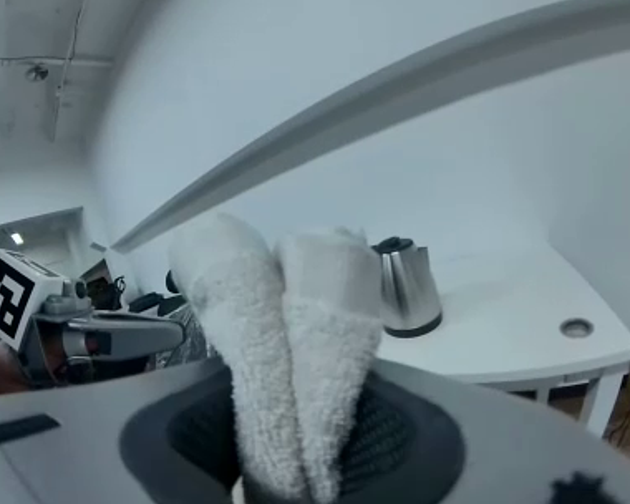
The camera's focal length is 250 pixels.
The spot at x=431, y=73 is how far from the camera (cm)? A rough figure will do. 70 centimeters
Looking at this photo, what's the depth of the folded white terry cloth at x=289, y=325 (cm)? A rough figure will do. 8 centimeters
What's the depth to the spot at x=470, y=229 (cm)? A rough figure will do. 83 centimeters
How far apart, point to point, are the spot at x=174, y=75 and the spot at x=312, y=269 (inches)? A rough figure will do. 67 inches
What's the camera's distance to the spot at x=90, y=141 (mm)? 2339 millimeters
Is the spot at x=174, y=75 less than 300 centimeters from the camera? yes
